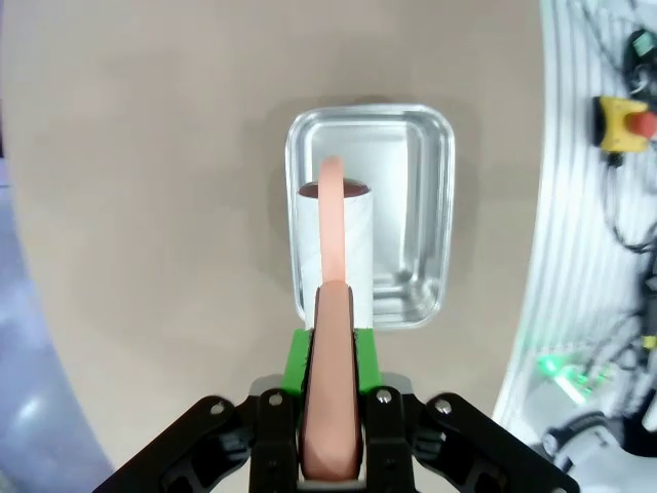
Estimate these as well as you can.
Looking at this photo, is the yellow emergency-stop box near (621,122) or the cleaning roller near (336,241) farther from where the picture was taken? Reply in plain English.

I think the yellow emergency-stop box.

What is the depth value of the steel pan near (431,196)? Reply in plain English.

Depth: 12.4 inches.

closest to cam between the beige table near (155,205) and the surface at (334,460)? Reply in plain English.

The surface at (334,460) is closer.

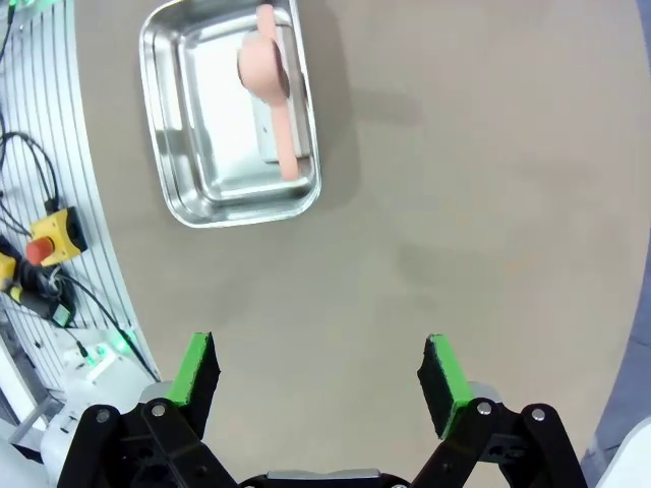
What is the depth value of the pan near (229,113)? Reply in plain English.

Depth: 11.9 inches.

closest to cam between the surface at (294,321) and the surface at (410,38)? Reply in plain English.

The surface at (410,38) is closer.

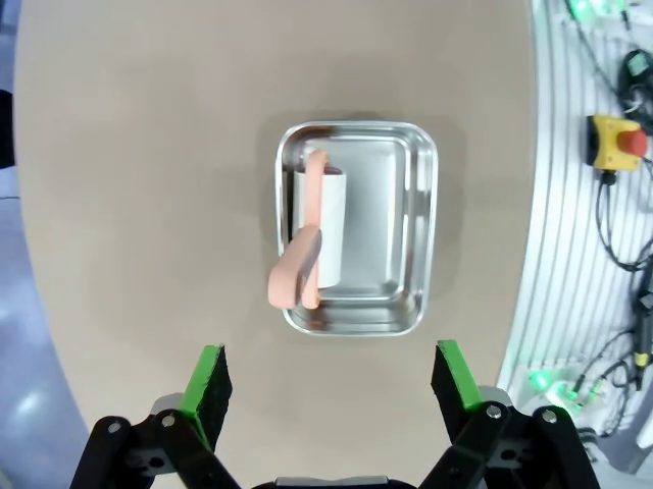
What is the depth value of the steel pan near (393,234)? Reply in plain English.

Depth: 14.0 inches.

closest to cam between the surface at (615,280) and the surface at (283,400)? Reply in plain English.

The surface at (283,400) is closer.

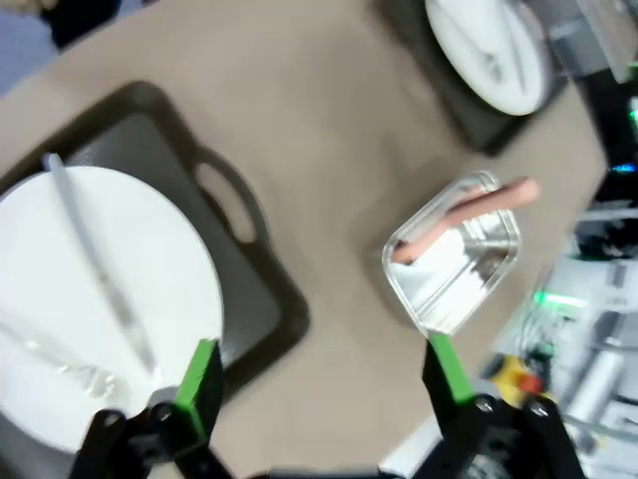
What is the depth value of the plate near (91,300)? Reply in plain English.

Depth: 10.6 inches.

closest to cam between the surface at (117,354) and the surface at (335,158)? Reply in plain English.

The surface at (117,354) is closer.

